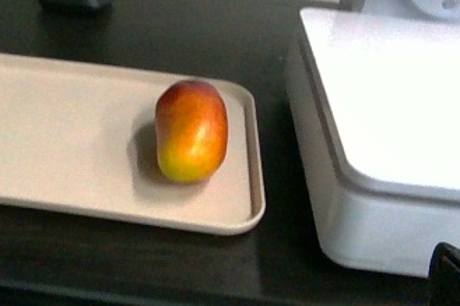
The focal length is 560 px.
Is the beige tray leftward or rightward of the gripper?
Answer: left
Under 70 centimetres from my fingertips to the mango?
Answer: Yes
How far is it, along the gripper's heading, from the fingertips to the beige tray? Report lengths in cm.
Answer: 35.6
